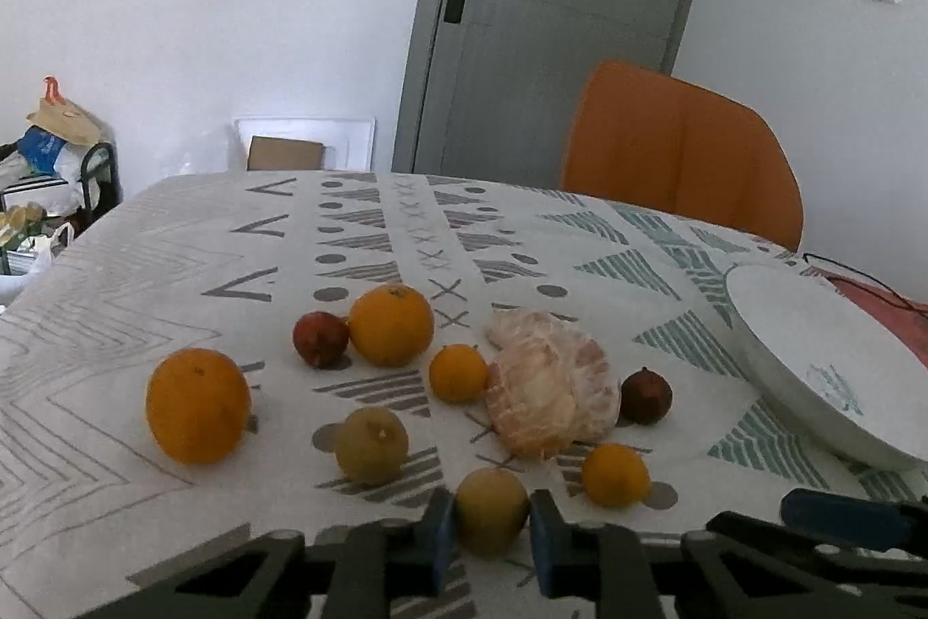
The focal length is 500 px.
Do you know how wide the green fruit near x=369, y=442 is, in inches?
~1.0 in
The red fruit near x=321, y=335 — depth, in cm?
~21.0 cm
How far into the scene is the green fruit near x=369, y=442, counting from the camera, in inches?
~6.6 in
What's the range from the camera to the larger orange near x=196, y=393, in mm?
~150 mm
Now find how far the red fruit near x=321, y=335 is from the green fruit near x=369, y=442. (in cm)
~6.7 cm
